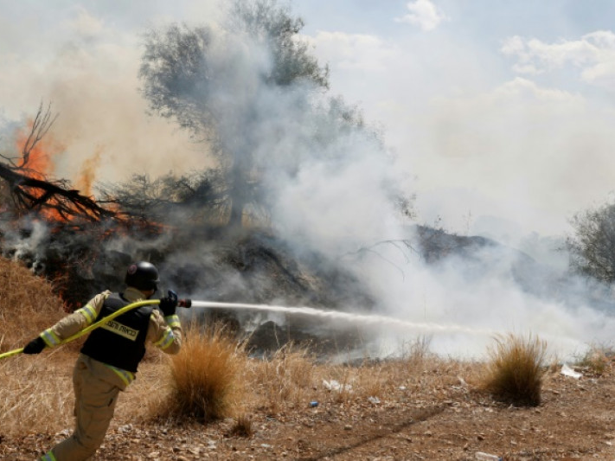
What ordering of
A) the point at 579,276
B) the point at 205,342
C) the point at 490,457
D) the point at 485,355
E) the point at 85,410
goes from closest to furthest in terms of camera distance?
the point at 85,410 < the point at 490,457 < the point at 205,342 < the point at 485,355 < the point at 579,276

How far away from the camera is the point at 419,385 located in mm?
6581

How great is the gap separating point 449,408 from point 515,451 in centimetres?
123

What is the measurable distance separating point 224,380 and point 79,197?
7168 mm

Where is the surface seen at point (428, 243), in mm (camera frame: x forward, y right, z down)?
(14662, 2946, 316)

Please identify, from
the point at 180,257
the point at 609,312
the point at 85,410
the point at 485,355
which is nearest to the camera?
the point at 85,410

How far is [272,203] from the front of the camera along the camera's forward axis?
1309 centimetres

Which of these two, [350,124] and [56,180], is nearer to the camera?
[56,180]

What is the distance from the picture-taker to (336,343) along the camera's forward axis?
10.4 metres

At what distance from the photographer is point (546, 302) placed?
49.6ft

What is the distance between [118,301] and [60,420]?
67.3 inches

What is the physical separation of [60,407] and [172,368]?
3.14 ft

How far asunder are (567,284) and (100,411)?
1506 cm

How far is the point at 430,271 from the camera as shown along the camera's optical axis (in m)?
13.9

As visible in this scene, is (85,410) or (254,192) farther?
(254,192)

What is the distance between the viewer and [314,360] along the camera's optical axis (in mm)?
8023

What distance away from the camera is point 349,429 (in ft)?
16.6

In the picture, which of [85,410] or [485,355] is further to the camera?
[485,355]

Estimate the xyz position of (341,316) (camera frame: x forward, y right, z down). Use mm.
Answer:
(11273, 630, 1618)

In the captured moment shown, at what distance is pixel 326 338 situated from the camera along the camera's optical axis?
1087cm

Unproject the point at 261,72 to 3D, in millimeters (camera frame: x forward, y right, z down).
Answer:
(13313, -1014, -3497)

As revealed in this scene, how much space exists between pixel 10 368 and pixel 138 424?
2.29 m

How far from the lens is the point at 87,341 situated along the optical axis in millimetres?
3665
